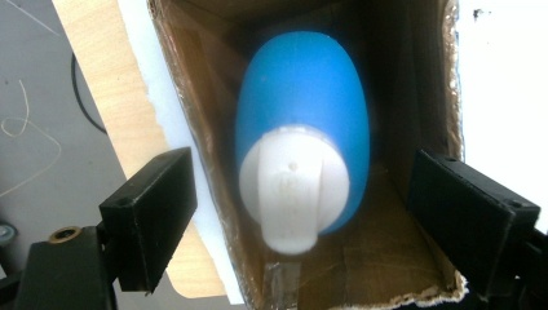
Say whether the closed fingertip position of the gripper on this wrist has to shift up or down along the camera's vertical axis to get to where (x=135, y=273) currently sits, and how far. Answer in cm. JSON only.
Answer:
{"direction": "down", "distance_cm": 2.4}

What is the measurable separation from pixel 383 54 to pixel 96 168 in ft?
4.144

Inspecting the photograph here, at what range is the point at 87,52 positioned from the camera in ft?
1.000

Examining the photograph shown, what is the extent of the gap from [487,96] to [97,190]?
4.380 feet

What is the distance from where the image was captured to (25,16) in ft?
3.318

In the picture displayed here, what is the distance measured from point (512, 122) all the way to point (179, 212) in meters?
0.282

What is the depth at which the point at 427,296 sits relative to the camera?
11.9cm

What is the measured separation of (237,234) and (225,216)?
0.037ft

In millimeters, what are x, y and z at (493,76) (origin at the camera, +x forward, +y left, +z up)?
(232, -182, 66)

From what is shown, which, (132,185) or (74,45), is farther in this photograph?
(74,45)

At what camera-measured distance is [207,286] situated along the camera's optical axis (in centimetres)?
35.9

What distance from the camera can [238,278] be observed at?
0.430ft

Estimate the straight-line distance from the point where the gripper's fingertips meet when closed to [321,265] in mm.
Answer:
69

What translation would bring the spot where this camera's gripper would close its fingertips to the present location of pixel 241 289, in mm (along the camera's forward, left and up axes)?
(19, 25, -57)

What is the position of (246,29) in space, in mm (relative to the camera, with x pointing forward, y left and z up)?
(206, 21, 93)

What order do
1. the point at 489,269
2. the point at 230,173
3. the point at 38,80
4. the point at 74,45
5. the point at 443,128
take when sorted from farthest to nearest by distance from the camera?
the point at 38,80, the point at 74,45, the point at 230,173, the point at 443,128, the point at 489,269

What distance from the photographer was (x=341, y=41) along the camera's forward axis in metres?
0.236

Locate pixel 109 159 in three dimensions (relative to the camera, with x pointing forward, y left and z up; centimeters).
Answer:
(112.4, 66.5, -1.7)

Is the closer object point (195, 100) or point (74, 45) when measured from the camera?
point (195, 100)

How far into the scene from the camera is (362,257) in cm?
15.0

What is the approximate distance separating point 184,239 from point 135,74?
200mm

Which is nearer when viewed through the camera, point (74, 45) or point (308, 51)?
point (308, 51)

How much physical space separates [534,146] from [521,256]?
0.812 feet

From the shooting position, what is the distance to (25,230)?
1.311 metres

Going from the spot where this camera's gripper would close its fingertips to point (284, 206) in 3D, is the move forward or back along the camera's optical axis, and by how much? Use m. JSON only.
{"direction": "back", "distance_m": 0.041}

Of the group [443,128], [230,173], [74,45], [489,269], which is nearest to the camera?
[489,269]

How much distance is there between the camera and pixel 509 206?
6.2 cm
